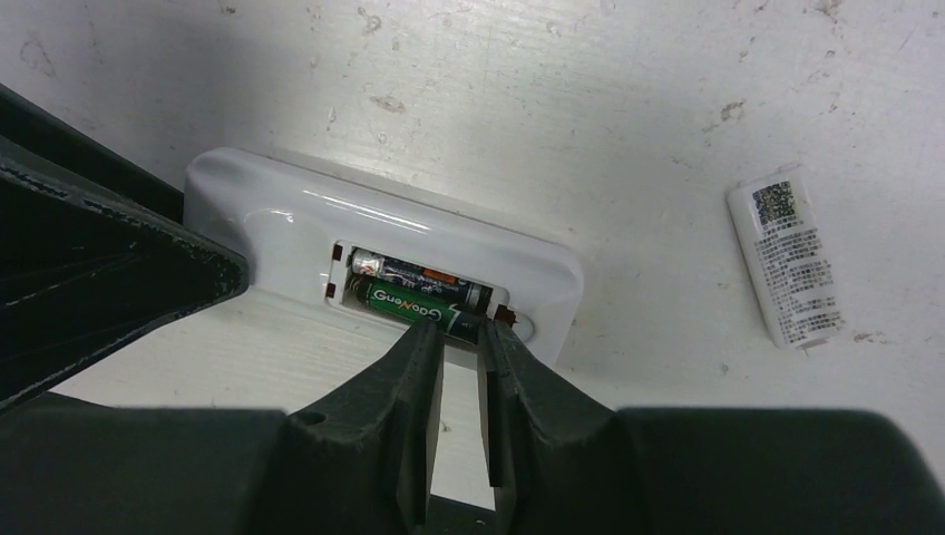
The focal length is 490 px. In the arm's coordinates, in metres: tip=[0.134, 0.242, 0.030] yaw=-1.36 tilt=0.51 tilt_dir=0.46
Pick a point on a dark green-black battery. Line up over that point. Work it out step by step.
Dark green-black battery: pixel (382, 295)
Where the gripper would land: (461, 317)
Offset right in the image ≈ -0.025 m
Offset up in the image ≈ 0.006 m
Image right, in the arm's axes = (cos(yaw), sin(yaw)) = (cos(-1.36), sin(-1.36)) = (0.209, -0.978)
Image up, in the arm's axes = (-sin(yaw), cos(yaw)) = (0.978, 0.209)
Move = offset right × image right + offset up × image up = -0.025 × (0.209, -0.978) + 0.006 × (0.978, 0.209) = (0.001, 0.026) m
New position = tip + move = (0.134, 0.242) + (0.001, 0.026) = (0.135, 0.268) m
Distance to move = √(0.001² + 0.026²) = 0.026 m
Lined up to begin with (within 0.02 m)? 0.026 ≥ 0.02, so no
